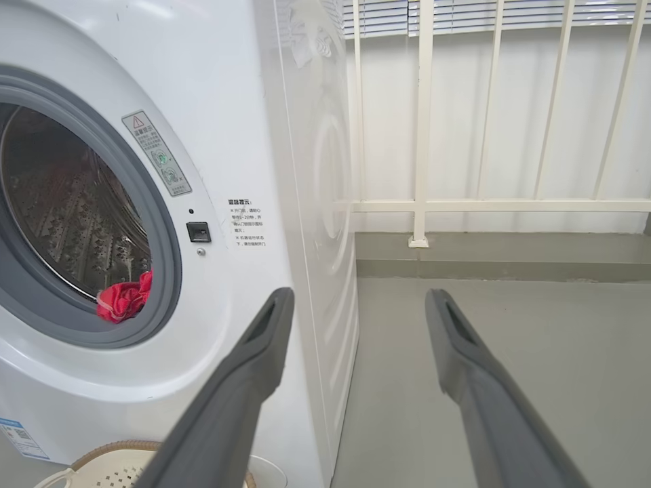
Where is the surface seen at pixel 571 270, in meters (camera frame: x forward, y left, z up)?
(1.070, -0.843, -0.088)

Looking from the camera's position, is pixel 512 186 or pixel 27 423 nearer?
pixel 27 423

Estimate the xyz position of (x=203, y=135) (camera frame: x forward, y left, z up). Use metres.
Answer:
(0.301, 0.105, 0.093)

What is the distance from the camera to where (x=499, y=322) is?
919 mm

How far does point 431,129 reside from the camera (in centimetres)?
129.2

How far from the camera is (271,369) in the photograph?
0.085m

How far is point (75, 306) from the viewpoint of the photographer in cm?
53.2

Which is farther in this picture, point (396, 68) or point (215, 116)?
point (396, 68)

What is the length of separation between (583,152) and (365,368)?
1.125 m

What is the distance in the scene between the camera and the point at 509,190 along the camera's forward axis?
128.5 cm

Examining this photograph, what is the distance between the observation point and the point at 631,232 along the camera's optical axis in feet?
4.087

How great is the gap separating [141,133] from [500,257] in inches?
45.44

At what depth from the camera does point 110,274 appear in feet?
2.372

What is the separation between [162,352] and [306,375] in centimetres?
20.4

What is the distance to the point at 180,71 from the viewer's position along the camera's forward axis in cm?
28.5

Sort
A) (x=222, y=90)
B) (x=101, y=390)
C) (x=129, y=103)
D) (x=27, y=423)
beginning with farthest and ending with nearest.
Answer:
(x=27, y=423) > (x=101, y=390) > (x=129, y=103) > (x=222, y=90)

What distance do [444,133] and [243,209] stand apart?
1173 mm

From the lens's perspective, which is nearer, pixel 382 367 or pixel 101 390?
pixel 101 390

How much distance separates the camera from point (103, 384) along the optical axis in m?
0.492

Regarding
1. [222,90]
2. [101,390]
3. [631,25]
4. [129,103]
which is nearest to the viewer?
[222,90]

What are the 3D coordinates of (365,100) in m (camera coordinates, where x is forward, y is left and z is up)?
(1.301, -0.151, 0.544)

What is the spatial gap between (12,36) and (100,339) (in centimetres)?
35.2

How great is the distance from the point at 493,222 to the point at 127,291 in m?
1.336
